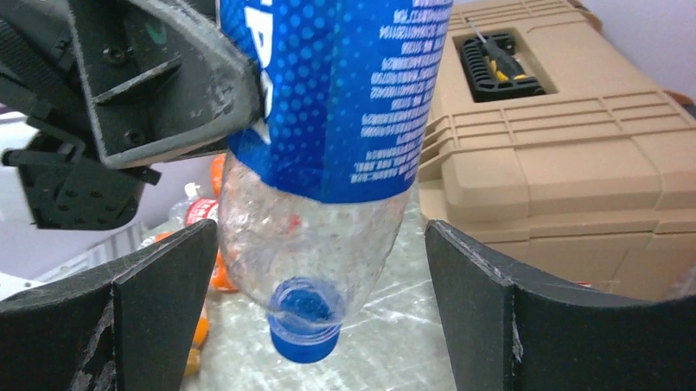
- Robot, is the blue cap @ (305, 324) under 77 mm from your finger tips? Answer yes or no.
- Yes
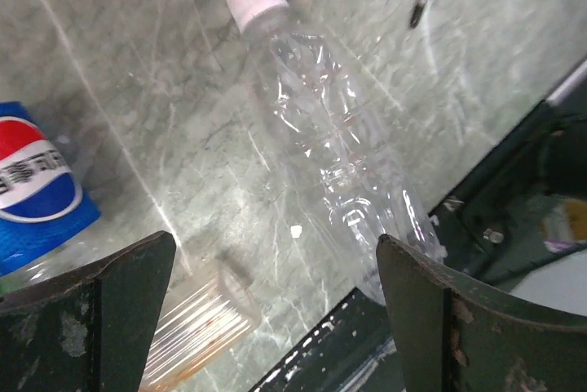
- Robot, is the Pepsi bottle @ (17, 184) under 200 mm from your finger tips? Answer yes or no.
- Yes
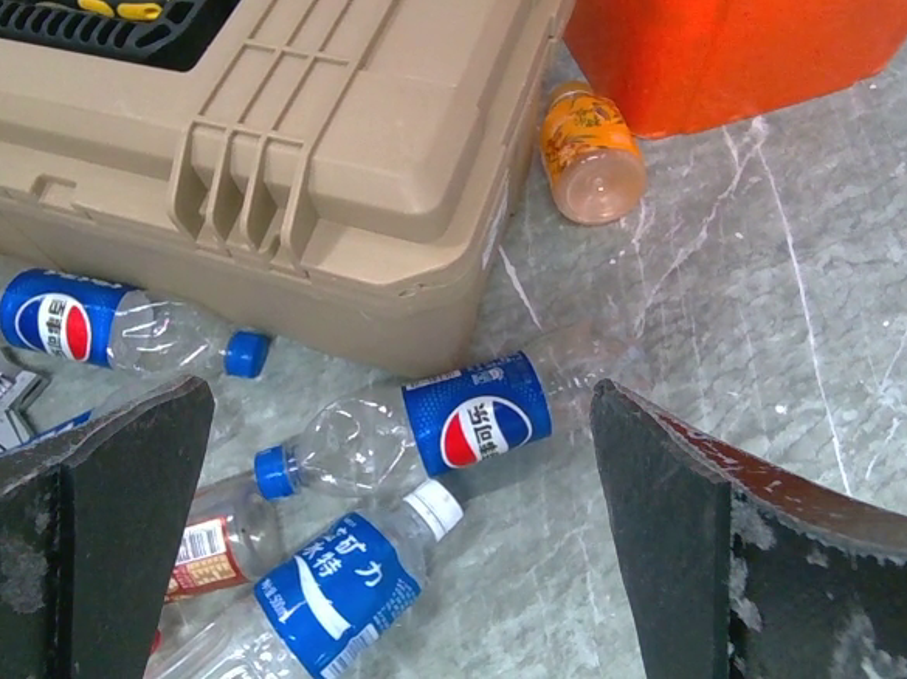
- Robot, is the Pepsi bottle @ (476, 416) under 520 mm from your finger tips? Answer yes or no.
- Yes
